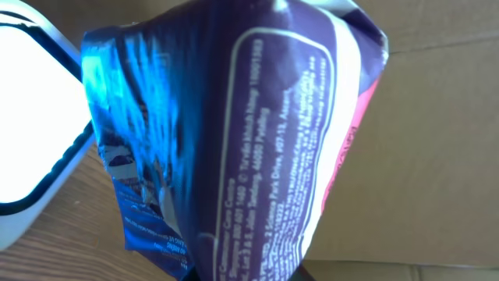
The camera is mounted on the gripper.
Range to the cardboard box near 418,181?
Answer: 33.7 cm
